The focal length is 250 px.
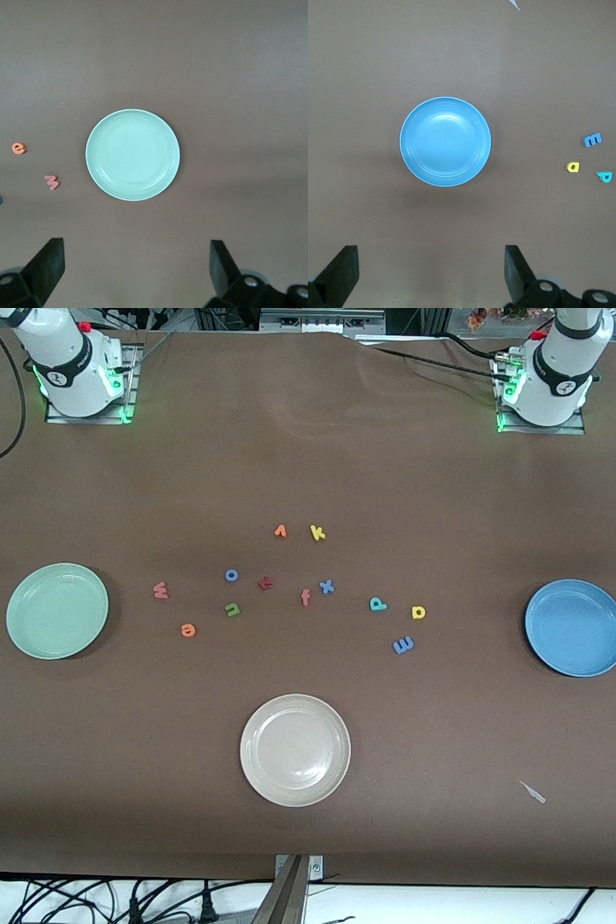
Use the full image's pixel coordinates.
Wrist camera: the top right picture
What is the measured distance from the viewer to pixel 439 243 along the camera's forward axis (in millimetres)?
607

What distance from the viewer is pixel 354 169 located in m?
0.559

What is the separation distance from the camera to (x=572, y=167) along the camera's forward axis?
0.591 meters

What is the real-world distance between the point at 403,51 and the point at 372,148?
220 millimetres

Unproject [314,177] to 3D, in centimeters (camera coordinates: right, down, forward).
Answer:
(-34.2, 5.4, 55.6)

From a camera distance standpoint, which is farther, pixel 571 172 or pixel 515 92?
pixel 571 172

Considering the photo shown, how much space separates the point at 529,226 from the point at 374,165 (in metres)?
0.399

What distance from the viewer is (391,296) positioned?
0.628 meters

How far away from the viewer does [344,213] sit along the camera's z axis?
57.7 cm

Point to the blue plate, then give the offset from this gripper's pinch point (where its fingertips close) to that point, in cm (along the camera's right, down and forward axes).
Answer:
(445, 140), offset (-1.8, -9.3, 38.8)

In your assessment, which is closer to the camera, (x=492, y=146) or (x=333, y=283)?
(x=333, y=283)

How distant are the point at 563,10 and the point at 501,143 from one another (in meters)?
0.302

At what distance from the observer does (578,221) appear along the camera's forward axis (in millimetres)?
620

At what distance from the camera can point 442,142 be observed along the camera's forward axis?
0.551m

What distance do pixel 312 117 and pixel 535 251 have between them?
61.7 centimetres

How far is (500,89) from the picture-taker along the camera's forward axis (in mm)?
547

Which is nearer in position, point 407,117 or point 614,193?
point 407,117

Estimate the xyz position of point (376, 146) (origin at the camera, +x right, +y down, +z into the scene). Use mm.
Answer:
(-194, -17, 552)
